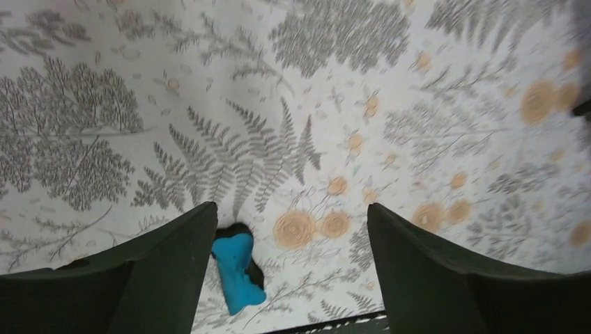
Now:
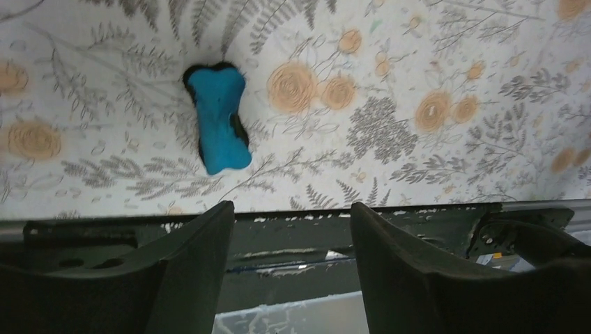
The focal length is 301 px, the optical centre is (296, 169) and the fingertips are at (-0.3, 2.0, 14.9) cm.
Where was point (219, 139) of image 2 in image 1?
[237, 285]
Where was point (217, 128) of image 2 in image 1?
[235, 278]
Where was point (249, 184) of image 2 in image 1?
[269, 308]
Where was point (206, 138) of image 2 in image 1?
[227, 286]
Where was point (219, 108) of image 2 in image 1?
[235, 263]
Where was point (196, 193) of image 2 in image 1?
[224, 323]
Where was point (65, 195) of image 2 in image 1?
out of view
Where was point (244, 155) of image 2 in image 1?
[260, 294]
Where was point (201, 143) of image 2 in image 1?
[224, 290]
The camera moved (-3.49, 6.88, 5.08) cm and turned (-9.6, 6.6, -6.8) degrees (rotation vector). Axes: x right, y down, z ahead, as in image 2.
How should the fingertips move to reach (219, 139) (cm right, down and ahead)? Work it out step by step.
Same point in image 1: (237, 285)
Lens distortion: small
Without the rotation = (237, 285) rotated by (9.6, -6.6, 6.8) degrees = (193, 223)
Disparity in y = 223 − 139 = 84 px
Pixels from centre = 223 − 169 = 54 px
Depth = (focal length × move down − pixels from centre × move ahead) / disparity = (301 × 6.88 − 54 × 5.08) / 84 = (2070.88 − 274.32) / 84 = 1796.56 / 84 = 21.4 cm
Right of the camera = (x − centre x) × depth / focal length = (219 − 296) × 21.4 / 301 = -5.5 cm
Down from the camera = (y − centre y) × depth / focal length = (139 − 169) × 21.4 / 301 = -2.1 cm
Offset = (right, down, depth) − fingertips = (-5.5, -2.1, 21.4) − (-0.3, 2.0, 14.9) = (-5.2, -4.1, 6.5) cm
Is that point where the fingertips would close? no
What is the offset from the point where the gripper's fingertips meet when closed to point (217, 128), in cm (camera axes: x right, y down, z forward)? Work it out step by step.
Same point in image 1: (235, 278)
Lens distortion: small
Without the rotation = (235, 278) rotated by (9.6, -6.6, 6.8) degrees = (192, 217)
Disparity in y = 217 − 128 = 89 px
Pixels from centre = 217 − 169 = 48 px
Depth = (focal length × move down − pixels from centre × move ahead) / disparity = (301 × 6.88 − 48 × 5.08) / 89 = (2070.88 − 243.84) / 89 = 1827.04 / 89 = 20.5 cm
Right of the camera = (x − centre x) × depth / focal length = (217 − 296) × 20.5 / 301 = -5.4 cm
Down from the camera = (y − centre y) × depth / focal length = (128 − 169) × 20.5 / 301 = -2.8 cm
Offset = (right, down, depth) − fingertips = (-5.4, -2.8, 20.5) − (-0.3, 2.0, 14.9) = (-5.1, -4.8, 5.6) cm
Is that point where the fingertips would close? no
